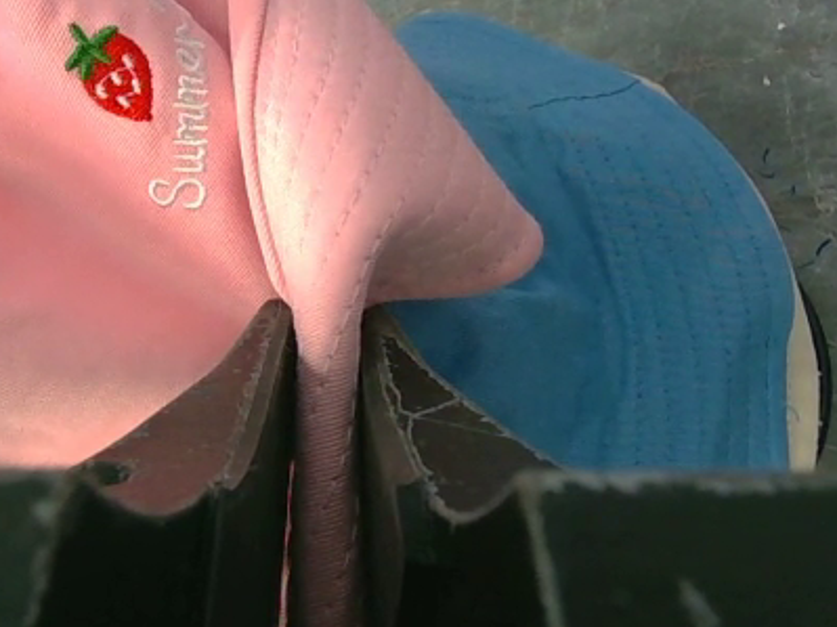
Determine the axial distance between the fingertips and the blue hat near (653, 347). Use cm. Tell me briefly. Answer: 2.6 cm from the fingertips.
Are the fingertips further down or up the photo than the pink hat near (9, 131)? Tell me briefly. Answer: The fingertips are further down in the photo.
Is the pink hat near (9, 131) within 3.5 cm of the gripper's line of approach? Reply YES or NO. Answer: NO.
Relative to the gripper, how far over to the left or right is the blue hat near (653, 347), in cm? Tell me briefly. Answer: 8.3 cm to the right.
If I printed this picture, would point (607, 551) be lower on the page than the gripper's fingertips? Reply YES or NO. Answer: YES.
